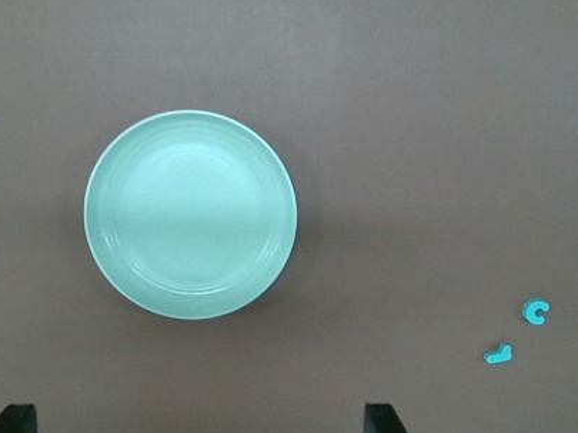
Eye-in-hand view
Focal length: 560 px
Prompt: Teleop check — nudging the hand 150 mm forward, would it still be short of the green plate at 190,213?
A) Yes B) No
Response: A)

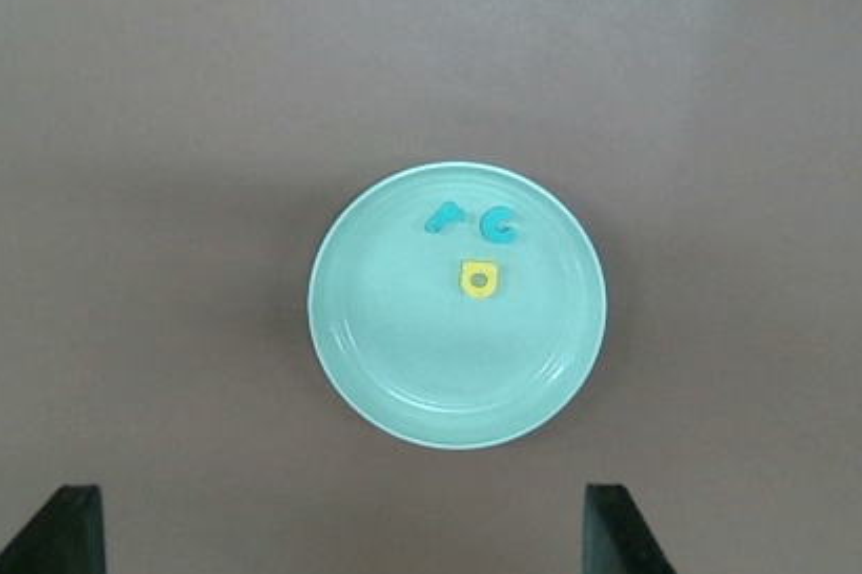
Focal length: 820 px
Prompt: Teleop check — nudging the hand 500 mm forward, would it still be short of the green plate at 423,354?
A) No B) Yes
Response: A)

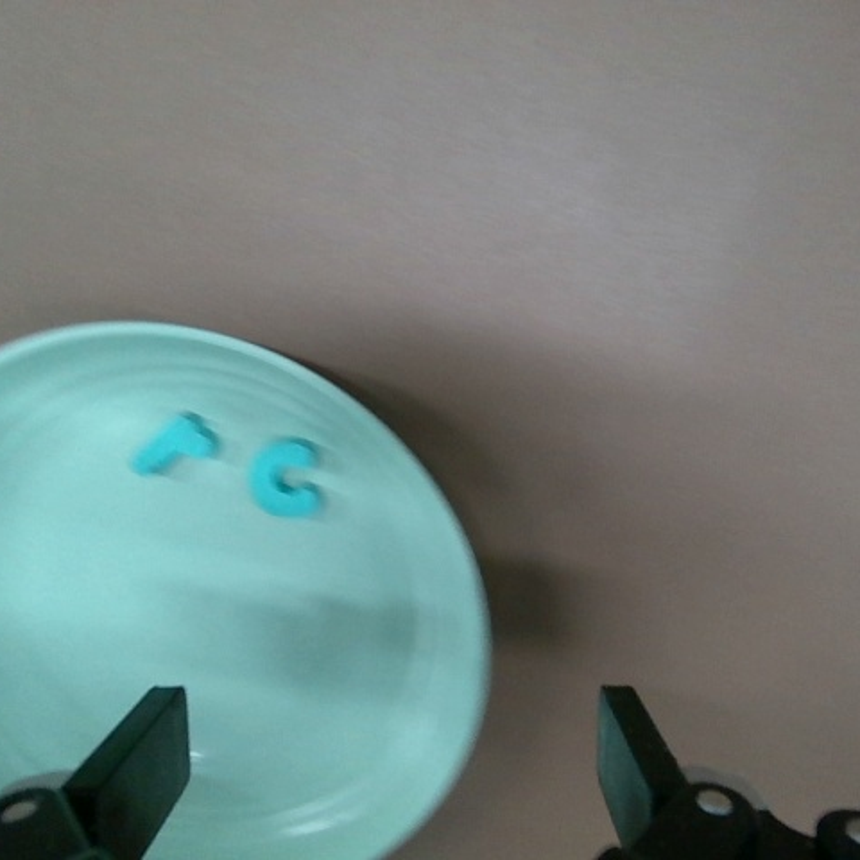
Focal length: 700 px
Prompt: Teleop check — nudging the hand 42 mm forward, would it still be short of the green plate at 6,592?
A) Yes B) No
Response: A)

